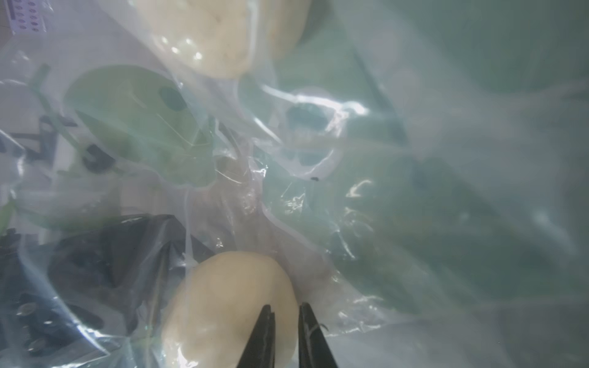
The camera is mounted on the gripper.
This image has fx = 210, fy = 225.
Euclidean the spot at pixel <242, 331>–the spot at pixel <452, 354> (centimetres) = 8
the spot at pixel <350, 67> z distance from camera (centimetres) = 7
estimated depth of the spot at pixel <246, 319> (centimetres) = 8
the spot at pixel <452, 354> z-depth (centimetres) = 8
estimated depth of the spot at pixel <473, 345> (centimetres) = 7
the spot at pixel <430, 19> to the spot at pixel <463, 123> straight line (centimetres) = 3
